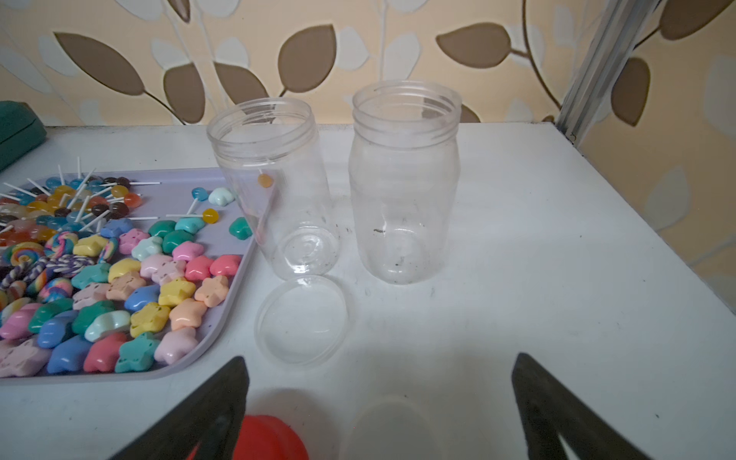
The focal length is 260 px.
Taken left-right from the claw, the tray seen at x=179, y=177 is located 25.2 centimetres to the left.
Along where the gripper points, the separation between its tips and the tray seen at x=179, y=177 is 25.5 centimetres.
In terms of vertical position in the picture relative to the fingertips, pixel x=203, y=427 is further down.
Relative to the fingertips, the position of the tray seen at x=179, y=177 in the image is higher.
